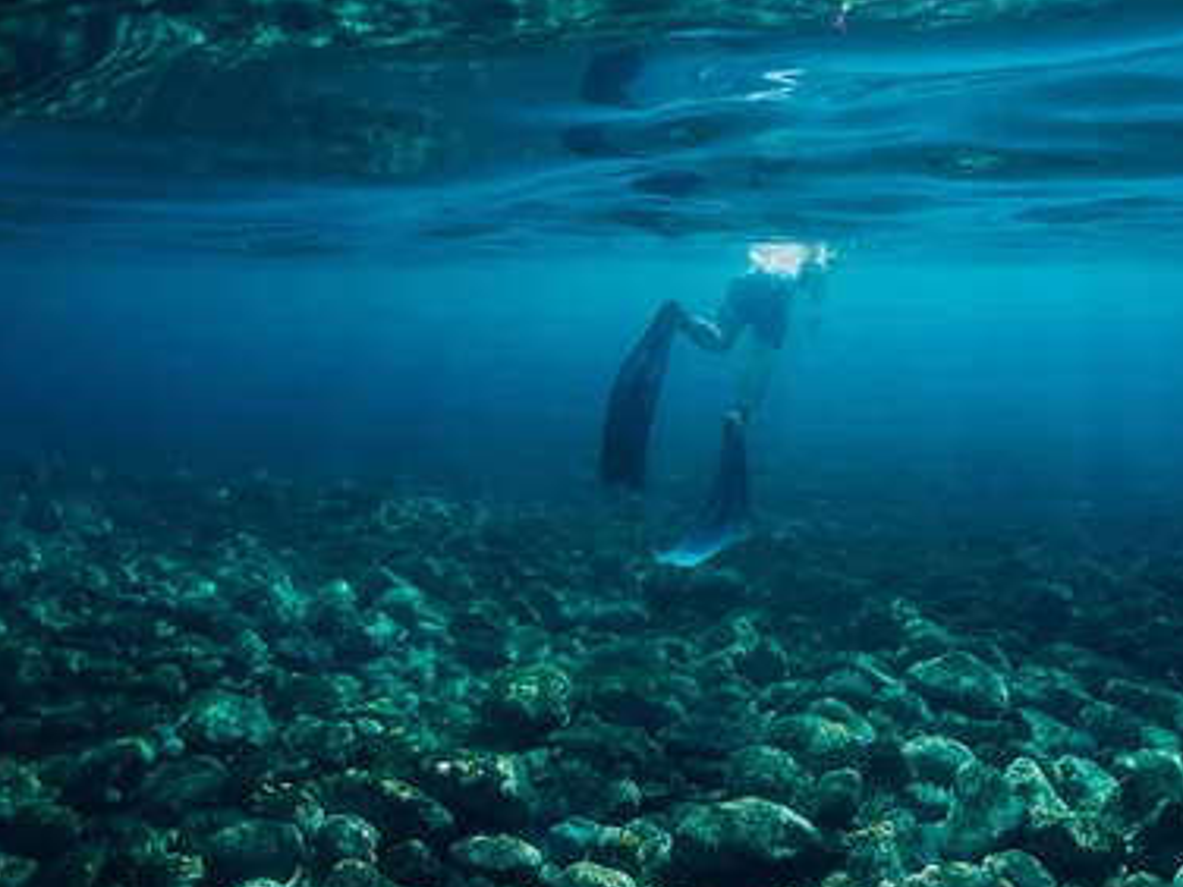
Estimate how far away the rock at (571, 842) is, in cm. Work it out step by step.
Edge pixels: (542, 838), (599, 838)
Actual size ≈ 35.0 cm
Size in pixels = 599 - 542 = 57 px
Focal length ≈ 1120 px
Depth = focal length × actual size / size in pixels = 1120 × 35.0 / 57 = 687.7 cm
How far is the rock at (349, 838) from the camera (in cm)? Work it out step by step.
Edge pixels: (311, 838), (380, 838)
Actual size ≈ 38.1 cm
Size in pixels = 380 - 311 = 69 px
Depth = focal length × actual size / size in pixels = 1120 × 38.1 / 69 = 618.4 cm
